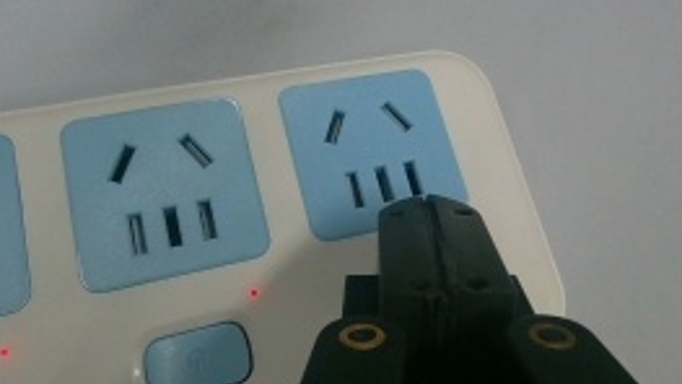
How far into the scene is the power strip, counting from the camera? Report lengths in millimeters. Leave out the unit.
101
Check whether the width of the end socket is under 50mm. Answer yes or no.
Yes
